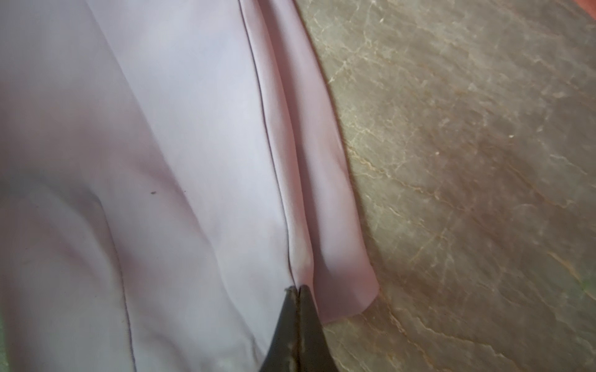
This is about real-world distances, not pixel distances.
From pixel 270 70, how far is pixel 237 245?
0.088 m

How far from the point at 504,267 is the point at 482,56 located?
15.5 centimetres

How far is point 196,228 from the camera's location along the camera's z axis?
111 mm

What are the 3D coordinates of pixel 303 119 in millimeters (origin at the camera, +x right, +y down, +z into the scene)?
(6, -41, 145)

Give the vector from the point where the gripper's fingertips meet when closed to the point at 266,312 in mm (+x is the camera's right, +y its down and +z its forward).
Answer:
(-14, 8, 6)

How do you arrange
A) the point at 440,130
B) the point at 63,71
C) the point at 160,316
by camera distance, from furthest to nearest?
the point at 440,130 → the point at 63,71 → the point at 160,316

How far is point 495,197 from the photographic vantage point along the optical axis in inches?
6.00

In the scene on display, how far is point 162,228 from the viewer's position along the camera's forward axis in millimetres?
108

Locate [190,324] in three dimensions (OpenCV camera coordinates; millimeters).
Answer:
(-51, 65, 102)

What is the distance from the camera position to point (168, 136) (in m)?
0.120

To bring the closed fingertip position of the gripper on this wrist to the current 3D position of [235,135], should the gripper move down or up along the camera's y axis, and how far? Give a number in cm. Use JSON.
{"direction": "up", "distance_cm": 7.4}

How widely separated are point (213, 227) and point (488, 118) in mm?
213

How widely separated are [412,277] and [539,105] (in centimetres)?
16.8

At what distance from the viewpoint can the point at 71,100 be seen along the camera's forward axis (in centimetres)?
11.9

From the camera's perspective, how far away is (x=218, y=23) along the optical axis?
0.397ft

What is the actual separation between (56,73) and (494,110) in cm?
30.1

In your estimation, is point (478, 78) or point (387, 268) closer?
point (387, 268)

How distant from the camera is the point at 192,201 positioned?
0.114m

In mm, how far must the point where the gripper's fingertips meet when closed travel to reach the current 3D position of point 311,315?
22

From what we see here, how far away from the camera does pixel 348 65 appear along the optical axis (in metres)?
0.163

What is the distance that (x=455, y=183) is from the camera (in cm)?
15.3

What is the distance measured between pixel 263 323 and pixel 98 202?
0.335 feet

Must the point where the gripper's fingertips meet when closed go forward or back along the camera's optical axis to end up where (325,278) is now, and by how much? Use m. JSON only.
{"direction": "forward", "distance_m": 0.035}

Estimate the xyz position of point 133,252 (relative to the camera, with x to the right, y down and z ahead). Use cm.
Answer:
(-8.2, 3.3, 10.5)

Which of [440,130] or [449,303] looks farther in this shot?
[440,130]

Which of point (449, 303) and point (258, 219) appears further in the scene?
point (449, 303)

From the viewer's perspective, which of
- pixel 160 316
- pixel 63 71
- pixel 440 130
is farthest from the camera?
pixel 440 130
